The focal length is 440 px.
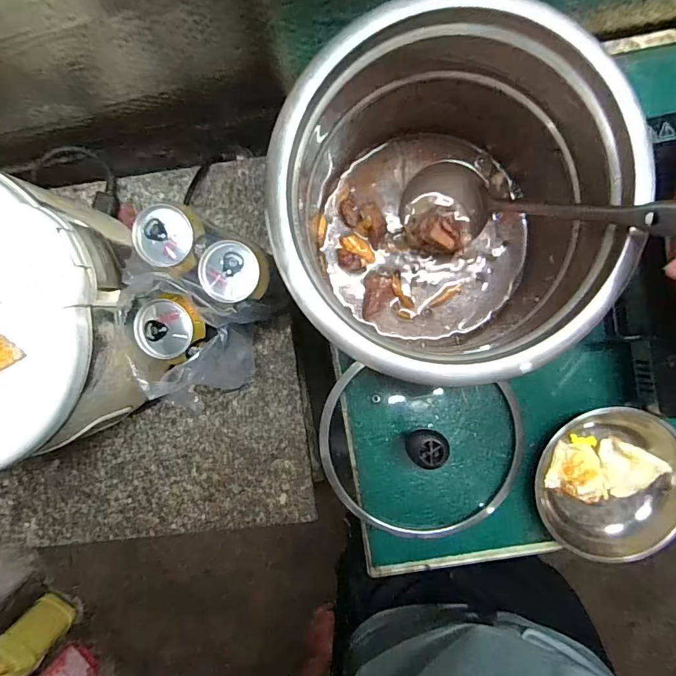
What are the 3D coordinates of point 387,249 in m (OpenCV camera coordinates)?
(0.055, -0.096, 0.486)

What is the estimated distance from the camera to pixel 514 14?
0.993ft

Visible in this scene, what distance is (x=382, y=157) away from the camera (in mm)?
481

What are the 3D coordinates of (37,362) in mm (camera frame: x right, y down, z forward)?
(-229, 19, 336)

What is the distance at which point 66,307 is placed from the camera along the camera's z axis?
349 millimetres

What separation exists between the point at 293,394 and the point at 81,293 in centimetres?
27.4

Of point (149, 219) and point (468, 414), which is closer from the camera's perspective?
point (149, 219)

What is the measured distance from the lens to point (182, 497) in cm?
58.1

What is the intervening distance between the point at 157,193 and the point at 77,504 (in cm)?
43.3

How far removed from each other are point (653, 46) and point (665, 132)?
0.16 m

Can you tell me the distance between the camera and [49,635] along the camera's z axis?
132.0 cm

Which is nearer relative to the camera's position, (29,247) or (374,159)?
(29,247)

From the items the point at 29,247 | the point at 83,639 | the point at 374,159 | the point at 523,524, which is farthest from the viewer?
the point at 83,639

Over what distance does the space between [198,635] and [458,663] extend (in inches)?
61.47

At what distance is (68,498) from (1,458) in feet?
0.97

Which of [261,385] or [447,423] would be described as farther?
[261,385]

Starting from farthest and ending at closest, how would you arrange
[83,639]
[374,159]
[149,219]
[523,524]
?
[83,639], [523,524], [374,159], [149,219]

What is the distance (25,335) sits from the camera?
332 millimetres

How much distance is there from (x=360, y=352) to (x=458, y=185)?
0.24 meters

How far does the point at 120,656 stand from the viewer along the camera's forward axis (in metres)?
1.48

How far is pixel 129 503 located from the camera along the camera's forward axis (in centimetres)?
58.9

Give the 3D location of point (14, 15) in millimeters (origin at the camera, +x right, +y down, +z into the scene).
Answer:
(-245, -244, 353)

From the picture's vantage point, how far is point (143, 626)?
1.50m
